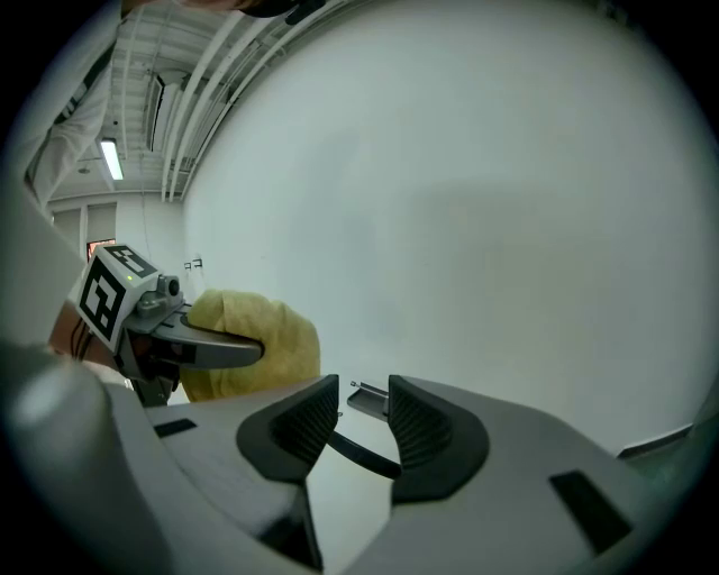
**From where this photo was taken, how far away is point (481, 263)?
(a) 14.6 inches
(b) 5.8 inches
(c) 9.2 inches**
(a)

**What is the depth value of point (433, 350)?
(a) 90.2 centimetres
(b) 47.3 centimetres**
(b)

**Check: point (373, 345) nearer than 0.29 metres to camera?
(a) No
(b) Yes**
(a)

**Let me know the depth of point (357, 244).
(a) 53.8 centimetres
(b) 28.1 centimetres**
(a)

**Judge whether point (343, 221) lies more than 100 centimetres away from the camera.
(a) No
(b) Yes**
(a)

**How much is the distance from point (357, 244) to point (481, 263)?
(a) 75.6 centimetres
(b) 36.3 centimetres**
(b)

